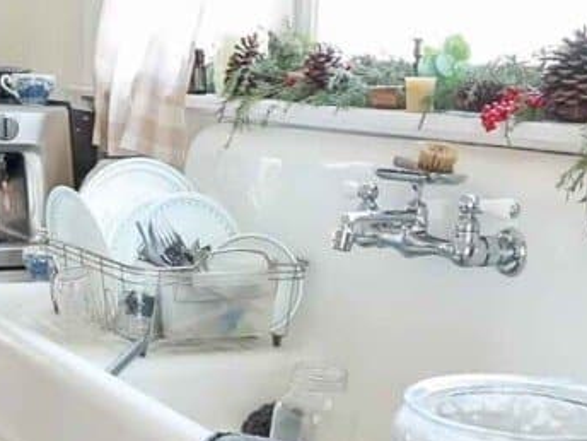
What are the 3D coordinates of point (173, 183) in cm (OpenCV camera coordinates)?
(-20, -6, 205)

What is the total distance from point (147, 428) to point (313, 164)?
697 millimetres

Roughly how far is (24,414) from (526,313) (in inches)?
25.0

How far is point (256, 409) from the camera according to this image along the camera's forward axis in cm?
172

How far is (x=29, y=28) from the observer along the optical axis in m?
3.06

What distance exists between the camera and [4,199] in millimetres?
2412

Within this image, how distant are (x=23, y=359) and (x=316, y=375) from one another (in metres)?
0.39

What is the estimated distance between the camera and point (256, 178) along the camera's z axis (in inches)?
77.9

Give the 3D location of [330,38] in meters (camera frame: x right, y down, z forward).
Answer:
(0.06, -0.32, 2.21)

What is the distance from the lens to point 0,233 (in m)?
2.41

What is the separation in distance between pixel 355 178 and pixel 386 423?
35 cm

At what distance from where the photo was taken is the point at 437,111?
1666mm

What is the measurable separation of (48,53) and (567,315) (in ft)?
6.23

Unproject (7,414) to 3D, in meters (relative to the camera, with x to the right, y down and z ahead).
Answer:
(-0.38, 0.25, 1.60)

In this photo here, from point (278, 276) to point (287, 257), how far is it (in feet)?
0.13

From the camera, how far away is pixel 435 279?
1.58 meters

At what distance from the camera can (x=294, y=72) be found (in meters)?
2.02

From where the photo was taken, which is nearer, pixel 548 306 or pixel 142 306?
pixel 548 306

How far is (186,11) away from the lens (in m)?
2.21

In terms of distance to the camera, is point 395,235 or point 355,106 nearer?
point 395,235

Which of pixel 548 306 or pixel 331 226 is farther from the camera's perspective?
pixel 331 226
